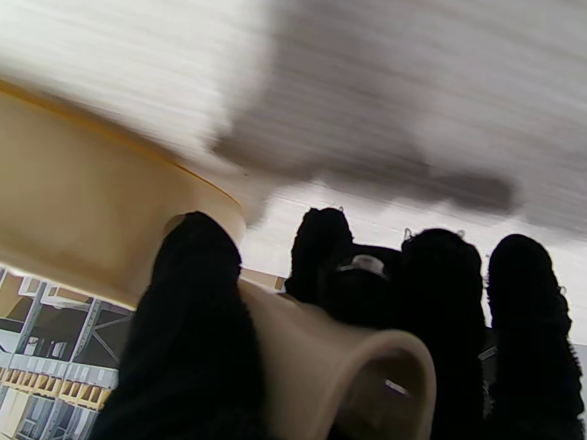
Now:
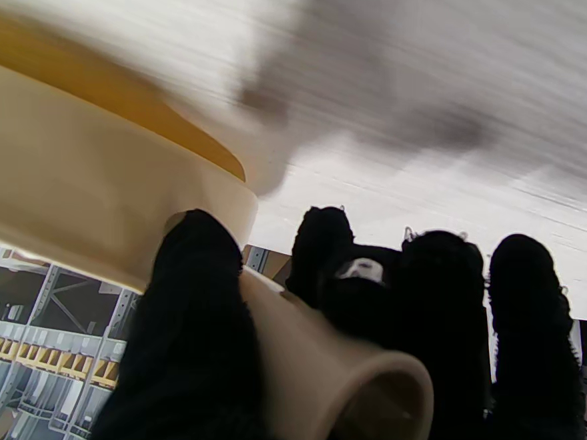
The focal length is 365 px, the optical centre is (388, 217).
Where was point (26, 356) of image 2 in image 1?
[68, 393]
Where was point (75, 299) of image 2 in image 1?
[115, 335]
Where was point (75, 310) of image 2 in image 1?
[115, 346]
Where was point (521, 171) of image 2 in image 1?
out of view
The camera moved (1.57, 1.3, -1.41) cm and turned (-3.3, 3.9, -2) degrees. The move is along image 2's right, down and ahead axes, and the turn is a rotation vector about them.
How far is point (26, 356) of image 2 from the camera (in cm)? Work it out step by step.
In image 1: (68, 393)
Lens distortion: too large to triangulate
Depth by eye ≈ 62.2 cm
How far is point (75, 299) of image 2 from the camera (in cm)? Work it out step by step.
In image 1: (115, 335)
Lens distortion: small
With the camera's turn undone = (115, 335) rotated by (3.3, -3.9, 2) degrees = (75, 308)
Parallax in y = 308 − 299 = 9 px, too small to triangulate
Depth by eye ≈ 64.9 cm
